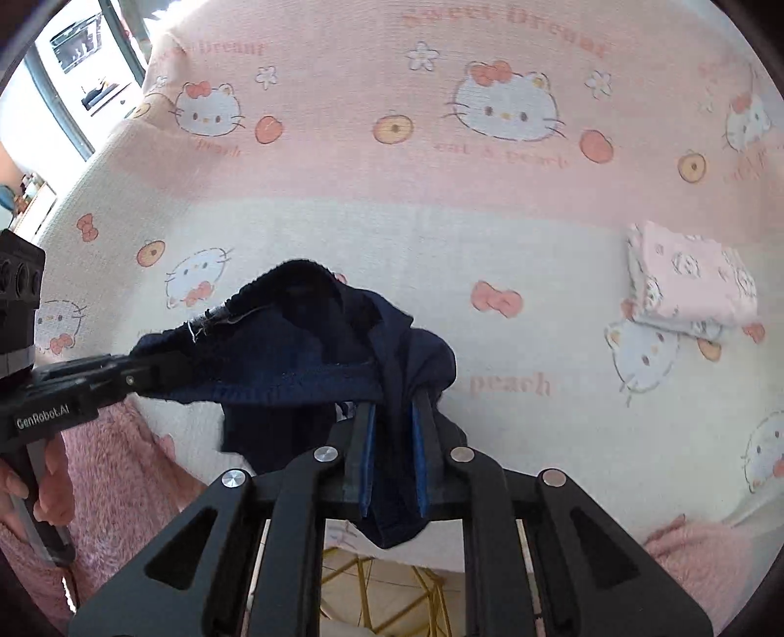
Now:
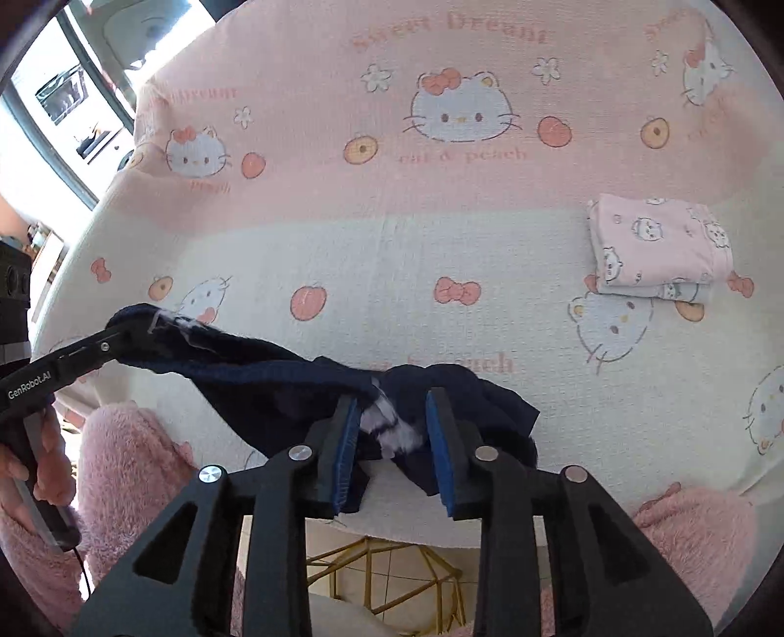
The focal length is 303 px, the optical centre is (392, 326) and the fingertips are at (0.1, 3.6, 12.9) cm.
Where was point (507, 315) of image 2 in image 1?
[546, 333]
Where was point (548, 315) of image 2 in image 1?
[586, 337]
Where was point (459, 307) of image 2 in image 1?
[498, 317]
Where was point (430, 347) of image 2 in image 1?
[466, 358]
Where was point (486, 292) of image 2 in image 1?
[526, 304]
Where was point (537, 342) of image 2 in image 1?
[574, 365]
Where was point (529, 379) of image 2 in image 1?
[565, 404]
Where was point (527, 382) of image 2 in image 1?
[563, 407]
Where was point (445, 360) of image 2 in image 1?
[482, 375]
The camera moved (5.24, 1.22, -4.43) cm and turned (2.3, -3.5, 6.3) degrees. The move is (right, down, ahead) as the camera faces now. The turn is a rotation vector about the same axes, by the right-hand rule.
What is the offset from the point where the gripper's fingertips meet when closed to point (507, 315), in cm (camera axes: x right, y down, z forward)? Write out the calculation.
Same point in image 1: (546, 333)
Lens distortion: too large to triangulate
Estimated depth: about 32.7 cm
Right of the camera: about 13.1 cm
Down from the camera: about -1.2 cm
From the fingertips = (right, down, depth) - fingertips = (13.1, -1.2, 32.7) - (0.1, 3.6, 12.9) = (13.0, -4.8, 19.8) cm
Is that point where the fingertips would close? no
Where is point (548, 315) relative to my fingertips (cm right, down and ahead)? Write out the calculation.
Same point in image 1: (586, 337)
Lens distortion: too large to triangulate
Estimated depth: about 31.3 cm
Right of the camera: about 17.8 cm
Down from the camera: about -1.3 cm
From the fingertips = (right, down, depth) - fingertips = (17.8, -1.3, 31.3) - (0.1, 3.6, 12.9) = (17.7, -4.9, 18.4) cm
Is that point where the fingertips would close? no
